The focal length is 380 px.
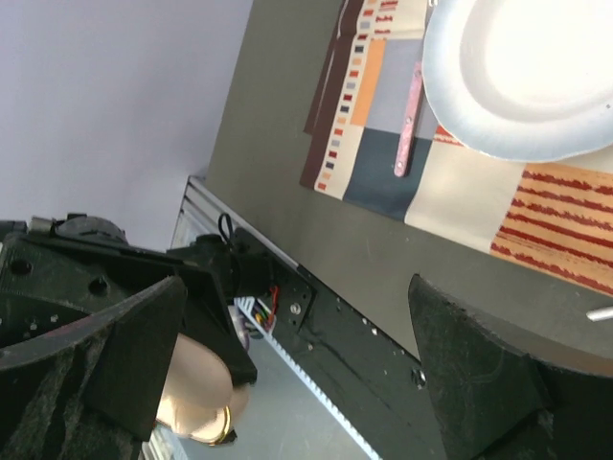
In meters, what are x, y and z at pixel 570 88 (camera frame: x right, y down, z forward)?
(0.201, -0.110, 0.282)

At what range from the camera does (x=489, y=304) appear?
0.33m

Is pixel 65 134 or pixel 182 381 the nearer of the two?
pixel 182 381

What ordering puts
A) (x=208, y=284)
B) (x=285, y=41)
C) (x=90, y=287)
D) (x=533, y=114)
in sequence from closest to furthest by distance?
(x=90, y=287), (x=208, y=284), (x=533, y=114), (x=285, y=41)

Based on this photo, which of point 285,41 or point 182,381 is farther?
point 285,41

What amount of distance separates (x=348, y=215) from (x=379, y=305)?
0.11 meters

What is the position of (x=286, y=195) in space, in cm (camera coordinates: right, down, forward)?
(-2.8, -5.2, 53.4)

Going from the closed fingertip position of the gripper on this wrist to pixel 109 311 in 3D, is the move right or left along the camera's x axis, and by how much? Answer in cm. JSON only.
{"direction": "left", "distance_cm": 5.1}

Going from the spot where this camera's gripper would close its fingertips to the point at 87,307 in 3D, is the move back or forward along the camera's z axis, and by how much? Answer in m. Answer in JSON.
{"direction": "forward", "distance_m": 0.020}

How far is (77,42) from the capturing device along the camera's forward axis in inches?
21.17

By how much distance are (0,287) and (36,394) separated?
0.444ft

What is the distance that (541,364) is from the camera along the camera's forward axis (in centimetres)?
6.9

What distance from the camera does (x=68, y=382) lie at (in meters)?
0.07

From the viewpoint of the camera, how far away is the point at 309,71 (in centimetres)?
50.9

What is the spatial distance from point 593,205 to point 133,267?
31.5 cm

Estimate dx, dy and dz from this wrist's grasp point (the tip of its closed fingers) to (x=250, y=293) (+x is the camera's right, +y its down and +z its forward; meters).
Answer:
(-0.072, 0.062, 0.363)

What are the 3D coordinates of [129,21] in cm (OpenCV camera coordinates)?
(-26.8, -32.1, 56.4)

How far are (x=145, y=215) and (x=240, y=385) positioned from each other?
636mm

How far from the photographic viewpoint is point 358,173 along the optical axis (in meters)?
0.44

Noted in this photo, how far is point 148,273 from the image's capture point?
0.652ft

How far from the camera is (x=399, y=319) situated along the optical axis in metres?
0.39

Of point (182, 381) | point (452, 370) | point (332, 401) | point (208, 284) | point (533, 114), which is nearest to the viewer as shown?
point (452, 370)

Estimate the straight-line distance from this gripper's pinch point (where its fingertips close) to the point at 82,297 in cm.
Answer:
10.0

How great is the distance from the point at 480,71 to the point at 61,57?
55.8 cm

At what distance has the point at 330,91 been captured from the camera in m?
0.48

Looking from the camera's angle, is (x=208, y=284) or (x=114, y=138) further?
(x=114, y=138)

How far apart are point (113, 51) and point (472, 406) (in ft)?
2.18
